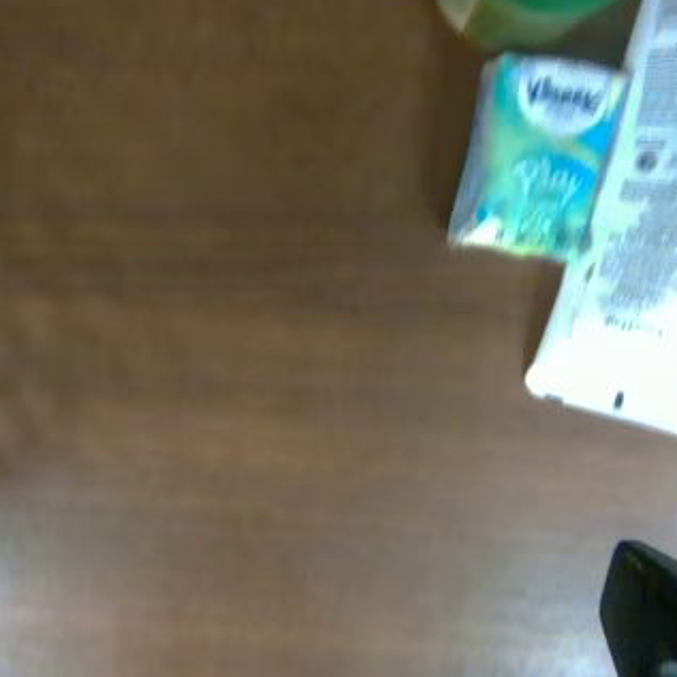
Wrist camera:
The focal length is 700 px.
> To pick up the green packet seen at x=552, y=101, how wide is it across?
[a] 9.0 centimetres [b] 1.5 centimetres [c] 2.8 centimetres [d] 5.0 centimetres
[d]
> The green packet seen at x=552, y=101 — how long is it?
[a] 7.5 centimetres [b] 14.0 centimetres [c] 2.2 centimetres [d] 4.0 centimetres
[a]
